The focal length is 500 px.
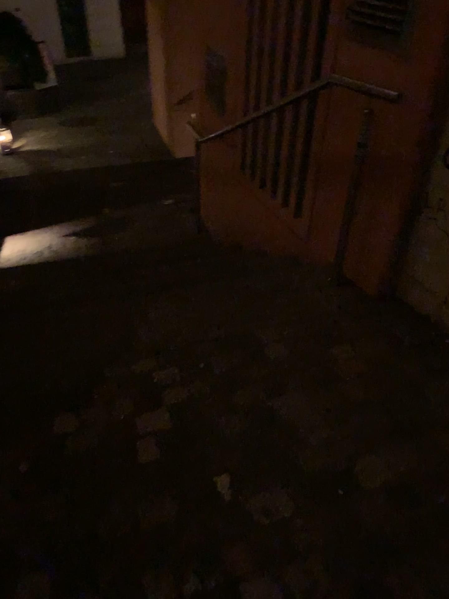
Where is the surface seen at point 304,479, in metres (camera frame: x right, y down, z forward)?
(0.23, 0.53, 1.43)

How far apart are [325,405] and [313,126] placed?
132 centimetres

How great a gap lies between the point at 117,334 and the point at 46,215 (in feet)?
9.44

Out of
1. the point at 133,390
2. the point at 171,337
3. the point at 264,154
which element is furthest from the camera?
the point at 264,154

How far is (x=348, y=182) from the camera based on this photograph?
214 cm

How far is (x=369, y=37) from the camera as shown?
6.44 ft

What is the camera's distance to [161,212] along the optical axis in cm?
454

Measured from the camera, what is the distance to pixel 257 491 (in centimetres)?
140

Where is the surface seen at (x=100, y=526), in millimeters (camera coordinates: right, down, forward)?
(-325, 616, 1316)

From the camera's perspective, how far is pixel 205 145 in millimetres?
3309

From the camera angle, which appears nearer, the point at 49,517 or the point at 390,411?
the point at 49,517

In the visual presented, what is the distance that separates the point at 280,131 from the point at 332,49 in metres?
0.53

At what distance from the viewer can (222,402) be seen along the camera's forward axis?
1.70 metres

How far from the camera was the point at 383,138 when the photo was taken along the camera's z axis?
1.88 m

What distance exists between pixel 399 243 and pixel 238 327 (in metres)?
0.77

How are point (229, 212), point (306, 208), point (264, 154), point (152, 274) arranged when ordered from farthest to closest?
1. point (229, 212)
2. point (264, 154)
3. point (152, 274)
4. point (306, 208)

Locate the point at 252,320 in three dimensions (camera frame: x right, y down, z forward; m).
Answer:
(0.12, 0.12, 2.09)

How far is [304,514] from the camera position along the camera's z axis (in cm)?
134

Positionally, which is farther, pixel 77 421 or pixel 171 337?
pixel 171 337

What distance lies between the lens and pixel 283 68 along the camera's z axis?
2465 mm

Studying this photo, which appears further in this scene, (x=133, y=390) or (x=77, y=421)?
(x=133, y=390)

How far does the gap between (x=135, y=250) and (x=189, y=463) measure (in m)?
2.43

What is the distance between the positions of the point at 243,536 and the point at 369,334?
1004 millimetres
